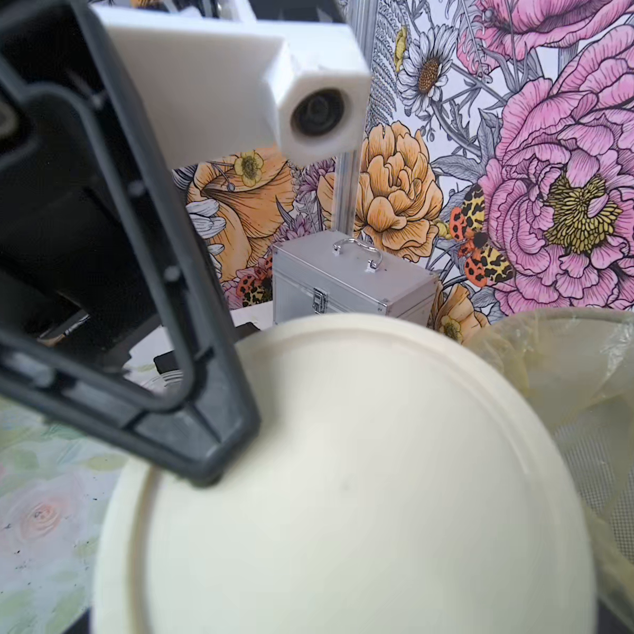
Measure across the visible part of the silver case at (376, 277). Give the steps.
Real size ≈ 28.3 cm
Endpoints: (272, 276), (434, 279)
Size in pixels = √((434 − 272)² + (279 − 276)²) = 162 px
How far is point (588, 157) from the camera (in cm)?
44.9
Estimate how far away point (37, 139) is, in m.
0.071
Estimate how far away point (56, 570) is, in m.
0.340
